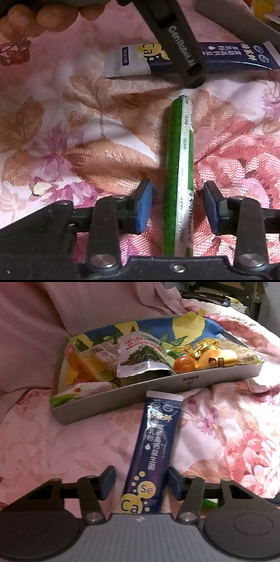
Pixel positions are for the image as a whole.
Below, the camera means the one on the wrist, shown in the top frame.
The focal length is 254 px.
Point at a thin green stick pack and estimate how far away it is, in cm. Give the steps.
Position in the image: (179, 174)
Opposite edges: (165, 175), (193, 176)
Apparent size = sqrt((193 - 165)**2 + (176 - 175)**2) = 28 px
Physical size ~ 1.7 cm
Distance from the camera = focal length * physical size / apparent size = 254 * 1.7 / 28 = 15.4 cm
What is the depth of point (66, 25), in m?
0.143
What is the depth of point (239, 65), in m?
0.232
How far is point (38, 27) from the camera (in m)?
0.135
